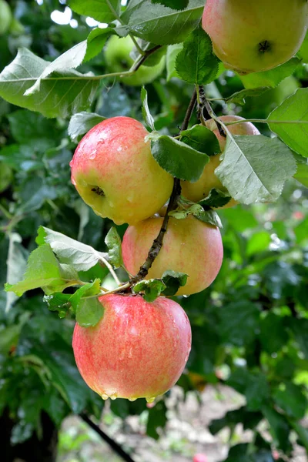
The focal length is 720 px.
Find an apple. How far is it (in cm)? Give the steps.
Location: (134, 348)
Edges: (80, 371), (188, 323)
Size in the image = √((188 - 80)² + (371 - 323)²) = 118 px
Real size ≈ 7.7 cm
Distance = focal length × real size / size in the image = 720 × 7.7 / 118 = 47.0 cm
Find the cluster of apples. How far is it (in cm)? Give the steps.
Location: (188, 248)
Edges: (139, 396), (144, 128)
Size in the image = √((144 - 139)² + (396 - 128)²) = 268 px
Real size ≈ 18.1 cm
Distance = focal length × real size / size in the image = 720 × 18.1 / 268 = 48.6 cm
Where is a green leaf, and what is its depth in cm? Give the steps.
Location: (255, 168)
Edges: (215, 170), (296, 167)
Size in the image = √((296 - 215)² + (170 - 167)²) = 81 px
Real size ≈ 5.1 cm
Distance = focal length × real size / size in the image = 720 × 5.1 / 81 = 45.3 cm
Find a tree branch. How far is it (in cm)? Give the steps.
Location: (170, 207)
Edges: (141, 279), (195, 88)
Size in the image = √((195 - 141)² + (279 - 88)²) = 198 px
Real size ≈ 13.2 cm
Distance = focal length × real size / size in the image = 720 × 13.2 / 198 = 48.0 cm
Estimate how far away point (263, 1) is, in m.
0.436
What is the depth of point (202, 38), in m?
0.480
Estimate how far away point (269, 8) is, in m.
0.437
